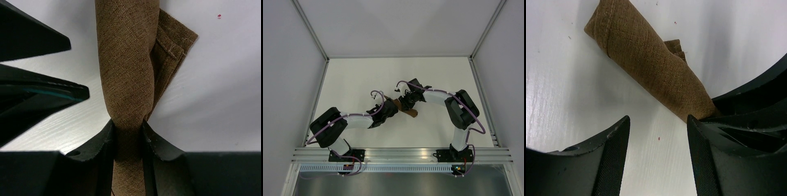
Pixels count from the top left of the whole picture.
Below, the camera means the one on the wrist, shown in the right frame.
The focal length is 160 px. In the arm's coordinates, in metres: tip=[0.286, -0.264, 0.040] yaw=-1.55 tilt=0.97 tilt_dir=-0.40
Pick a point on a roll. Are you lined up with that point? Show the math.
Roll: at (648, 61)
Spot straight below the gripper: (643, 115)
Error right in the image ~ -0.009 m, after correcting for the viewing angle (in raw pixels, the point is right of the landing spot)
Error up in the image ~ 0.052 m
Image right, in the arm's axes = (cos(yaw), sin(yaw)) = (cos(-1.55), sin(-1.55)) = (0.021, -1.000)
Image up, in the arm's axes = (-sin(yaw), cos(yaw)) = (1.000, 0.021)
Move = error right * image right + error up * image up = -0.009 * (0.021, -1.000) + 0.052 * (1.000, 0.021) = (0.052, 0.010) m
New position = tip + move = (0.286, -0.264) + (0.052, 0.010) = (0.338, -0.254) m
Length of the move = sqrt(0.052**2 + 0.010**2) = 0.053 m
Lined up (within 0.02 m)? 0.053 >= 0.02, so no
